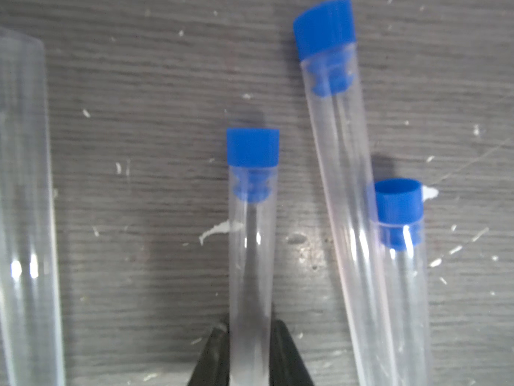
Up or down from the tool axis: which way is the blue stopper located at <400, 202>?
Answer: up
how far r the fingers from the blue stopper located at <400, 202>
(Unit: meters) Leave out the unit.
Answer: 0.072
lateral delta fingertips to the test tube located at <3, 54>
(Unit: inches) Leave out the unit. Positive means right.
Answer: -2.5
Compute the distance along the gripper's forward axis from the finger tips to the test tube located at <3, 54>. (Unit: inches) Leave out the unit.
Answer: 0.5
